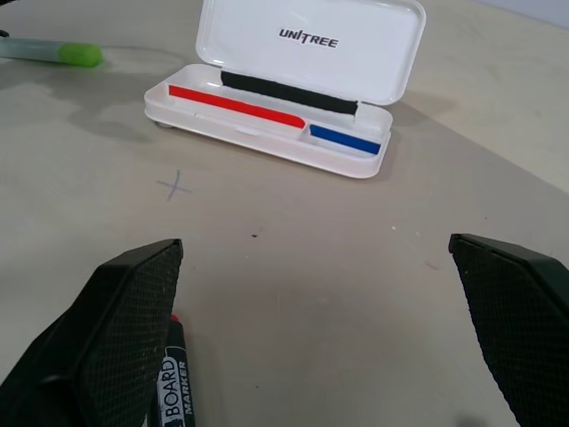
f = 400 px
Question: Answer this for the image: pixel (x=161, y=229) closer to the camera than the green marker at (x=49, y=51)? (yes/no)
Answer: yes

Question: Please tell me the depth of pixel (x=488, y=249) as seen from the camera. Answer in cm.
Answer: 8.5 centimetres

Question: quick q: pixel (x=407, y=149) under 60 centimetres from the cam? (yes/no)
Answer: yes

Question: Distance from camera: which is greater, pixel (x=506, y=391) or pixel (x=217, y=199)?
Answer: pixel (x=217, y=199)

